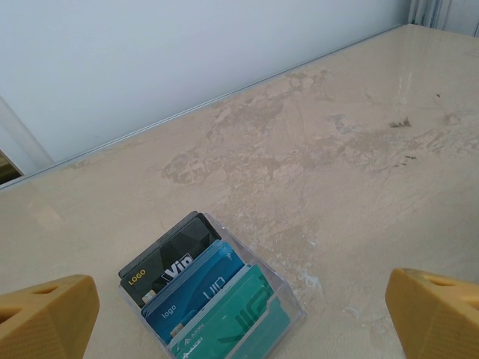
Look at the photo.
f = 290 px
For the jaws to reach the card holder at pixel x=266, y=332, they need to travel 2.3 cm to the right, 14.5 cm down and 8.8 cm forward.
